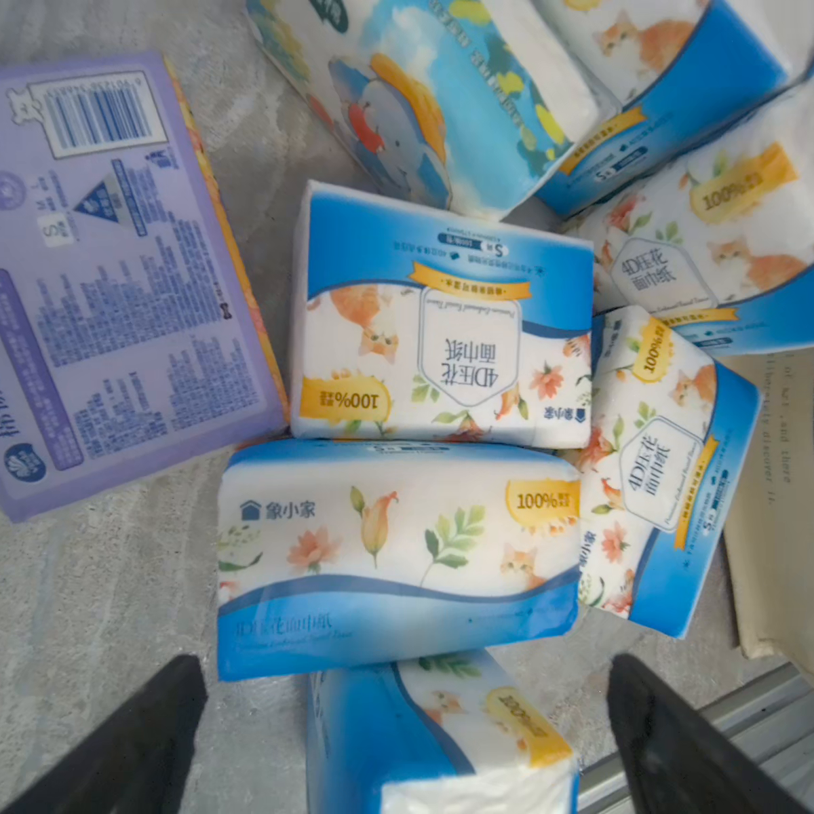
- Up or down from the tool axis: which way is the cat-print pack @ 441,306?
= up
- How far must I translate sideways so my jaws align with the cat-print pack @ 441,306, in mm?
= 13 to the right
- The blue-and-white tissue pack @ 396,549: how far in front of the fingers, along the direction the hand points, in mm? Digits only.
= 55
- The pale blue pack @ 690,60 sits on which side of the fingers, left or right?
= right
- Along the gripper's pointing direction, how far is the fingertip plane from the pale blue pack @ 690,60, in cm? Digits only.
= 13.1
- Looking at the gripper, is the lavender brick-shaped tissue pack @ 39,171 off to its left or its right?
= left
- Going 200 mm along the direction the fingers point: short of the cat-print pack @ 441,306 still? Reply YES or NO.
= NO
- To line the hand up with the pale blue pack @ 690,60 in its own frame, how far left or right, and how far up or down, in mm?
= 99 to the right, 119 up
